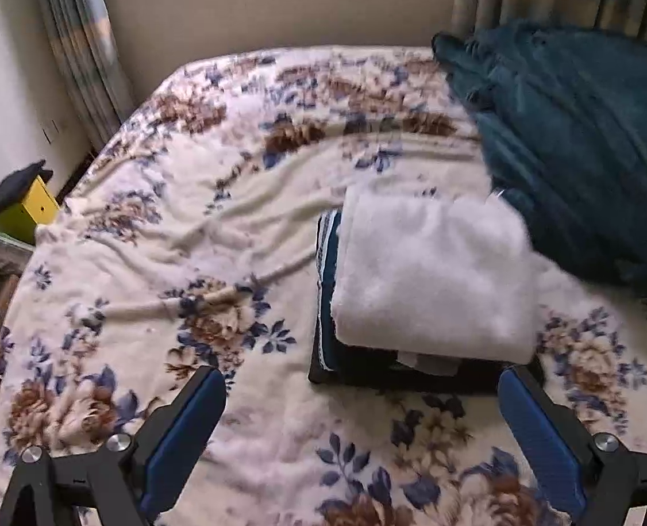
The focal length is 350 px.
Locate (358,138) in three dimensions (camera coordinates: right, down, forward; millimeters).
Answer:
(66, -246, 660)

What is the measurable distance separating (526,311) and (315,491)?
0.30 m

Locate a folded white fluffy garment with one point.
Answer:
(435,279)

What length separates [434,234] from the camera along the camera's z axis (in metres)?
0.37

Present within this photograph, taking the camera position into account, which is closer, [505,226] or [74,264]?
[505,226]

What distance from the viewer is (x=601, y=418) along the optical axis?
0.32 m

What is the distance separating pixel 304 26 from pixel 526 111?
3.093ft

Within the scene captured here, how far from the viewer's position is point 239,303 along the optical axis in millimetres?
463

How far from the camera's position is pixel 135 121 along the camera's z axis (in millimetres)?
887

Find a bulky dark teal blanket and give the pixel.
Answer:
(622, 153)

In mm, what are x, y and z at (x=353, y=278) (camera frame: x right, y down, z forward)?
(27, 14, 319)

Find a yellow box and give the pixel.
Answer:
(27,204)

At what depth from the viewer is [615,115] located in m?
0.42

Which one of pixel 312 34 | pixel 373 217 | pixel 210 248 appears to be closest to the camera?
pixel 373 217

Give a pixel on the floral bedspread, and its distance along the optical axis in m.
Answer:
(156, 233), 0.553 m

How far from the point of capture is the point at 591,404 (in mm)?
335

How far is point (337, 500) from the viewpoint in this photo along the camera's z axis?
1.028 feet

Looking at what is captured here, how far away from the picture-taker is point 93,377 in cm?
40.7

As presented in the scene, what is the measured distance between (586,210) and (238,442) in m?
0.57

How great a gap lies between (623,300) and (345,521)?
20.24 inches
